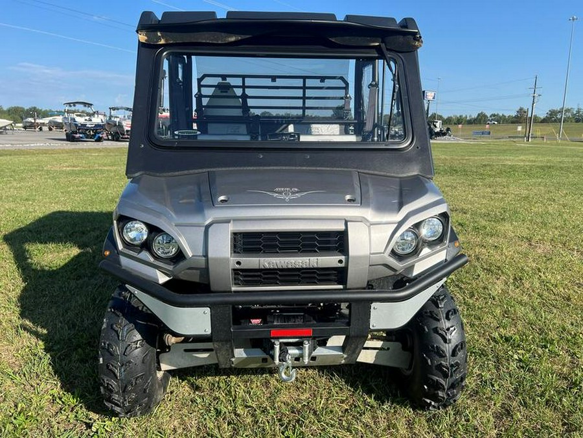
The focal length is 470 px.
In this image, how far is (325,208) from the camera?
230 cm

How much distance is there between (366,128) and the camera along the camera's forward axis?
3.29 m

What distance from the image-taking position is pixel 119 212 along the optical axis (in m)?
2.38

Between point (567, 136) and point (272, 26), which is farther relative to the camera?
point (567, 136)

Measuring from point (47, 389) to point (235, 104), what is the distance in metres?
2.27

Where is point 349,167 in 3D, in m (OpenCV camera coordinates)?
(0.36, -0.32, 2.90)

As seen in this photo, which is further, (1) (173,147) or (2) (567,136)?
(2) (567,136)

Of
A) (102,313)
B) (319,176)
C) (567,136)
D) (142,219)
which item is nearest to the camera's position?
(142,219)

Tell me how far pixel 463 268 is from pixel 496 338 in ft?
5.48

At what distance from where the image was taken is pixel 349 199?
2412 millimetres

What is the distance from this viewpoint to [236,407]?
2.86 meters

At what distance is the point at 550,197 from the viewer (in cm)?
991

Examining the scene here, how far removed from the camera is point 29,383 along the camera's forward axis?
306 cm

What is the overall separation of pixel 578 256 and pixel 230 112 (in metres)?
4.77

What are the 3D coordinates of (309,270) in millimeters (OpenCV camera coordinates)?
(91, 251, 2301)

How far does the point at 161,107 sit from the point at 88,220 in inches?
193

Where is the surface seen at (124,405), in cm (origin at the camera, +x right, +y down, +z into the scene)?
(-92, 103, 257)

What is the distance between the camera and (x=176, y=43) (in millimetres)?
2986

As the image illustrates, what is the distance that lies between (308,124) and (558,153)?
95.2 ft

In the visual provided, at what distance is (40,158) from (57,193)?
9733 mm

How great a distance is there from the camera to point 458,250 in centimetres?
264

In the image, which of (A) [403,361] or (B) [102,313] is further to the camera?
(B) [102,313]

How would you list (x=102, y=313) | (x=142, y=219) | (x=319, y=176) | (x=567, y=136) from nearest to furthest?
(x=142, y=219), (x=319, y=176), (x=102, y=313), (x=567, y=136)
